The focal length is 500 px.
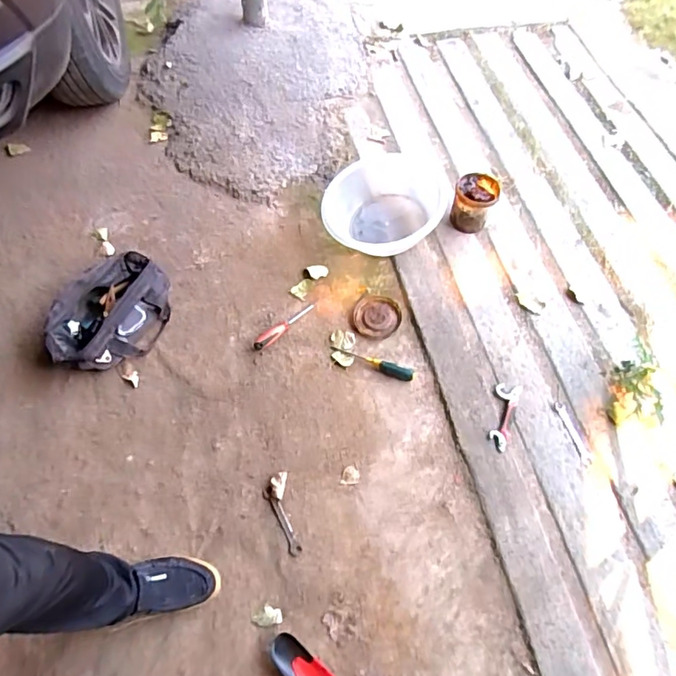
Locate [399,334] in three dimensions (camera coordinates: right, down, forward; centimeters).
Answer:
(15.8, -0.9, 128.9)

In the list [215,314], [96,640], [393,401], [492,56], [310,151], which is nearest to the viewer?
[96,640]

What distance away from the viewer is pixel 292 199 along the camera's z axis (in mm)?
1526

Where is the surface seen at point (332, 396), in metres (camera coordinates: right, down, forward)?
(-0.013, 0.141, 1.222)

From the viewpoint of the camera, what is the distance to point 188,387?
124.2 centimetres

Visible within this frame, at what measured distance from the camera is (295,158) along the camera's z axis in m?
1.54

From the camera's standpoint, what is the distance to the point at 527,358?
1241mm

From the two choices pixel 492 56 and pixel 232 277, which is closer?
pixel 232 277

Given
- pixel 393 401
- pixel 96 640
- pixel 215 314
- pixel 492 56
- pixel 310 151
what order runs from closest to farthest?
pixel 96 640 < pixel 393 401 < pixel 215 314 < pixel 310 151 < pixel 492 56

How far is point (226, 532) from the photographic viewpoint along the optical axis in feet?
3.54

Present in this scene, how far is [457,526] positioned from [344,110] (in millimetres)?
1318

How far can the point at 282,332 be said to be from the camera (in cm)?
129.4

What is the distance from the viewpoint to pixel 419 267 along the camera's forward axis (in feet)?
4.50

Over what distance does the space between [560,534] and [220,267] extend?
106.6 centimetres

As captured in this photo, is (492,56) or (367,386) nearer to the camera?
(367,386)

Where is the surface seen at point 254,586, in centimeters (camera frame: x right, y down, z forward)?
(-17.0, 50.5, 101.9)

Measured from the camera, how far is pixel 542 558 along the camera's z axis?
3.336 feet

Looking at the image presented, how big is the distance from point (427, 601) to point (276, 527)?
1.112 feet

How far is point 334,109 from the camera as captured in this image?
1642 millimetres

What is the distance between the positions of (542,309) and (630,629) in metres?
0.71

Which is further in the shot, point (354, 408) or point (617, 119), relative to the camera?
point (617, 119)

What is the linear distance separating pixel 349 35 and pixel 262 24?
30.2 centimetres
